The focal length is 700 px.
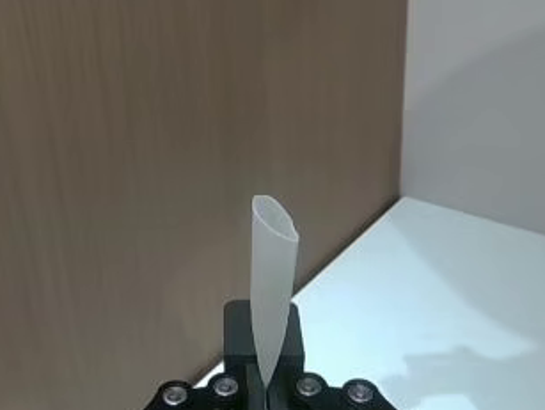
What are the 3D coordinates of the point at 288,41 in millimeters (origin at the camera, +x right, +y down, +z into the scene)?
(12, -126, 533)

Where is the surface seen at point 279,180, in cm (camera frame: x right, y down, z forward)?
(0.5, -2.1, 57.5)

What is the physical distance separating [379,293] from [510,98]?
227mm

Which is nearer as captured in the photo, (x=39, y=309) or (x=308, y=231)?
(x=39, y=309)

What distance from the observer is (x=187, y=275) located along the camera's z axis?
1.654 feet

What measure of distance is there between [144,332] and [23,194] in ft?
0.514

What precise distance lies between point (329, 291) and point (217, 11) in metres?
0.298

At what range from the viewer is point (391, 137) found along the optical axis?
0.741m

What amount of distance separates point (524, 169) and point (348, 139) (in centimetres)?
18.4

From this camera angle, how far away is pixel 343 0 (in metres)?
0.583

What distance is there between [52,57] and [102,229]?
0.113m

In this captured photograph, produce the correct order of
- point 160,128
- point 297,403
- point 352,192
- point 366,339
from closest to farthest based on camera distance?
point 297,403, point 160,128, point 366,339, point 352,192

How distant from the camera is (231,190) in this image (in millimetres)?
522

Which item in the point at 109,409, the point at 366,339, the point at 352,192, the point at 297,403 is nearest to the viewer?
the point at 297,403

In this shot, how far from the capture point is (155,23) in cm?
41.0

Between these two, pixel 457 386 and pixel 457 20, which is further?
pixel 457 20

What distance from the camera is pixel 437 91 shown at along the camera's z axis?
2.345 feet

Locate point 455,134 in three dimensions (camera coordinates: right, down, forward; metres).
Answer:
(0.187, -0.073, 0.726)

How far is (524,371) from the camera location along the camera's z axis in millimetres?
551

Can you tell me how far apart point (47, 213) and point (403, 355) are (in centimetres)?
31.9

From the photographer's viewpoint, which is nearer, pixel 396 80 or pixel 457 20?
pixel 457 20

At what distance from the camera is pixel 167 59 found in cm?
42.7

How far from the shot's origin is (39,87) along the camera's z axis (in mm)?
353
